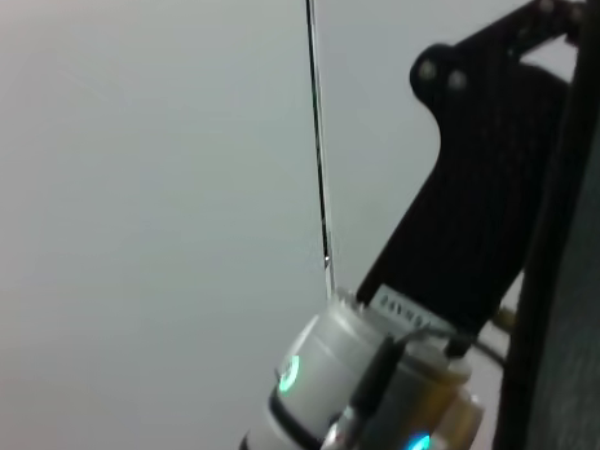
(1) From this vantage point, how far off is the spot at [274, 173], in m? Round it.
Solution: 0.70 m.
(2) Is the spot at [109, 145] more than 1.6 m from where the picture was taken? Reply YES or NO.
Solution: NO.
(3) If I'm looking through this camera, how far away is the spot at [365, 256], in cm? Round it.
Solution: 69 cm.
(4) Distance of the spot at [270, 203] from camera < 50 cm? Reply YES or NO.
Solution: NO.
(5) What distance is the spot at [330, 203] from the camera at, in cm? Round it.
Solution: 70 cm.
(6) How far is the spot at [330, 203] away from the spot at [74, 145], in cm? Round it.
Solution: 23 cm.
